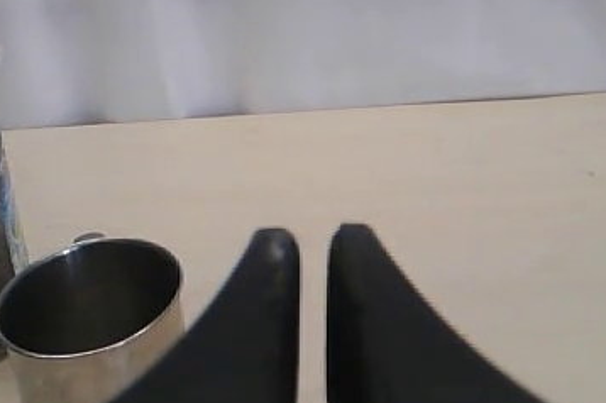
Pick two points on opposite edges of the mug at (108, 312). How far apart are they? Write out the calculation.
Actual size ≈ 8.2 cm
Edge pixels: (12, 367), (180, 272)
Apparent size = √((180 − 12)² + (367 − 272)²) = 193 px
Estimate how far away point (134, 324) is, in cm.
42.4
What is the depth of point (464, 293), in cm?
48.4
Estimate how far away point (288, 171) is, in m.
0.638
